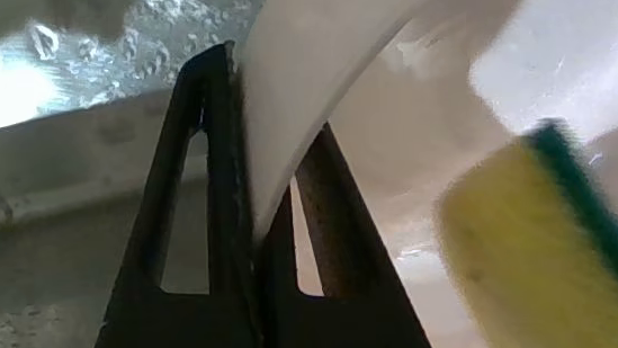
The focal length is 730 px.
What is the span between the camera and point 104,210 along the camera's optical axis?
0.386m

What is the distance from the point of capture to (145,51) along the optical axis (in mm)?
397

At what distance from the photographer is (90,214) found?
381mm

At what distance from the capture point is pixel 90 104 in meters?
0.389

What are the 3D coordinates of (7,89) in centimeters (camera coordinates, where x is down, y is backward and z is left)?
(-4.5, -37.1, 16.2)

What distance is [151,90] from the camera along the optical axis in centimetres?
40.1

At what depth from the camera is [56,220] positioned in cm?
38.0

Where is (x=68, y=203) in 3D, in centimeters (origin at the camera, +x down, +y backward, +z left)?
(1.7, -39.1, 13.3)

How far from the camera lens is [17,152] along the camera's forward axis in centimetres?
37.8

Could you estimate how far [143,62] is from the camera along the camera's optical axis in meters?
0.397

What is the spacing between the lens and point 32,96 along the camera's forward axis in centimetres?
37.7
